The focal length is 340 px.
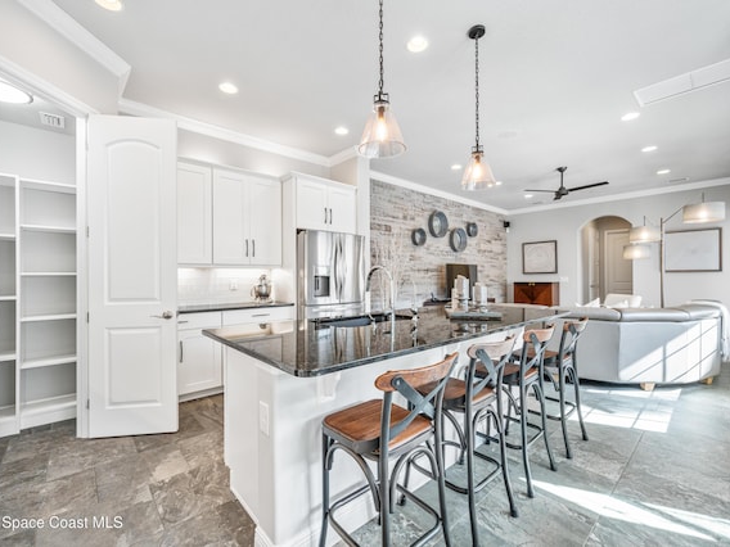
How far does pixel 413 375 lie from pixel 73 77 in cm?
307

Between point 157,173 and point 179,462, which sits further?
point 157,173

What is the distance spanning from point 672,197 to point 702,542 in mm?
6868

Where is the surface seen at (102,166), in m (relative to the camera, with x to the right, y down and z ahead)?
(-1.97, -0.80, 2.52)

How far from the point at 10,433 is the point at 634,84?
5770mm

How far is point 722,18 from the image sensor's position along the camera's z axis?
7.21 ft

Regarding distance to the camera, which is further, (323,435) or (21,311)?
(21,311)

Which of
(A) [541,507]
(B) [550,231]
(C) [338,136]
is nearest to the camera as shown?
(A) [541,507]

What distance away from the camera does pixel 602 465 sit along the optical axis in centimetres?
220

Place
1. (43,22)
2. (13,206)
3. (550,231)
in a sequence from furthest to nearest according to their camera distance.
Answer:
(550,231), (13,206), (43,22)

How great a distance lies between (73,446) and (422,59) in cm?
382

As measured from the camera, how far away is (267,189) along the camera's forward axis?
4.02 metres

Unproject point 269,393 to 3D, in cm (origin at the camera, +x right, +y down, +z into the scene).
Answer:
(-39, 50, 139)

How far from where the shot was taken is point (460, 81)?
2904mm

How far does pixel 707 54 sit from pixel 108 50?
4.45 m

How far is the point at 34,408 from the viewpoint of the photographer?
2.71 meters

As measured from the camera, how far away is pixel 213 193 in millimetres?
3594

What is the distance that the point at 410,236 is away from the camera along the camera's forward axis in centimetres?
593

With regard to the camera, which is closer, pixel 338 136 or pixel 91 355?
pixel 91 355

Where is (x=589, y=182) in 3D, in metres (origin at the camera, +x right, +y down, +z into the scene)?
(3.99, -1.61, 6.07)

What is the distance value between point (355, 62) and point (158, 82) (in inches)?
67.7

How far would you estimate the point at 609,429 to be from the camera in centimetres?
271

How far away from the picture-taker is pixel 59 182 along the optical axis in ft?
9.54
